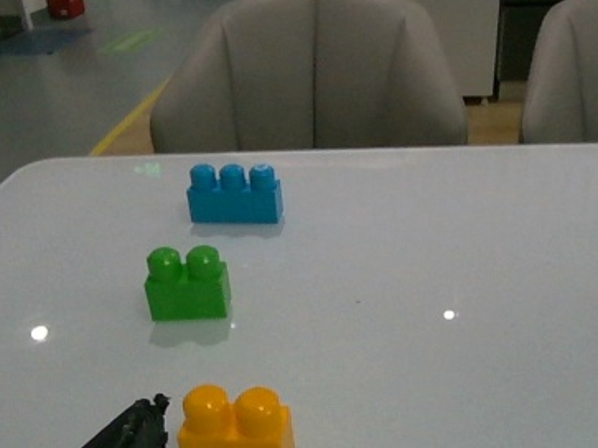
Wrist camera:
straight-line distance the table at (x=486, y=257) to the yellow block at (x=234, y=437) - 13.1 in
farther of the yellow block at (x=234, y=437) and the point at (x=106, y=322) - the point at (x=106, y=322)
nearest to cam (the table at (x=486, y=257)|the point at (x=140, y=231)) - the table at (x=486, y=257)
